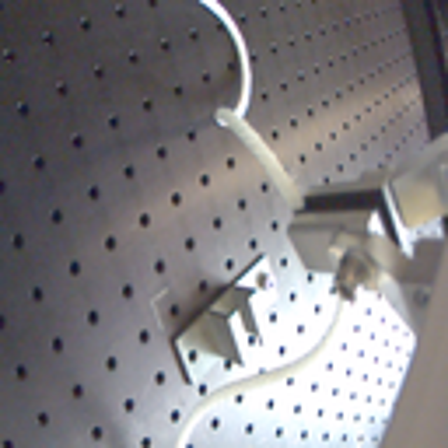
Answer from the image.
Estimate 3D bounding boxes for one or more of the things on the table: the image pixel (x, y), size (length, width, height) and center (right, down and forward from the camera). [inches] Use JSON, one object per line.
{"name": "metal bracket", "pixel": [225, 330], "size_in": [3.5, 1.3, 1.2], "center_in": [0.4, 2.0, 9.8]}

